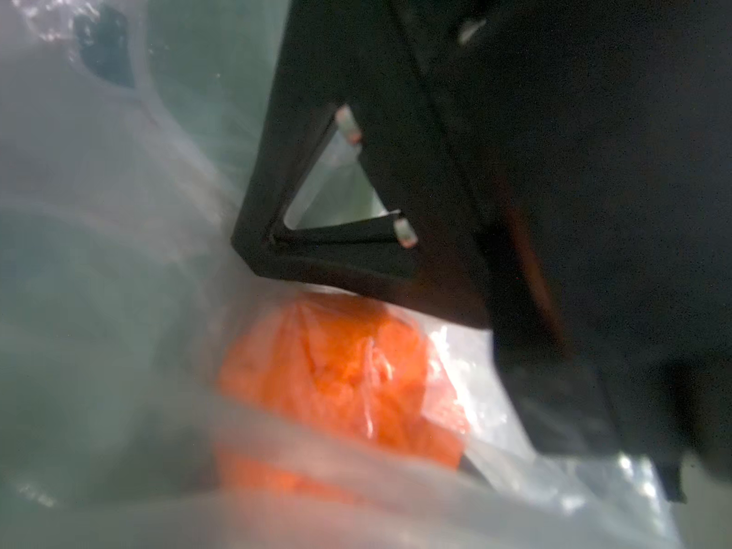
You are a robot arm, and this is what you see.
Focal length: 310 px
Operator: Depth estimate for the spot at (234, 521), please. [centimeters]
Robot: 9.0
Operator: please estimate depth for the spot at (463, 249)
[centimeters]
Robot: 6.4
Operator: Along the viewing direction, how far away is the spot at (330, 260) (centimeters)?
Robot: 9.3
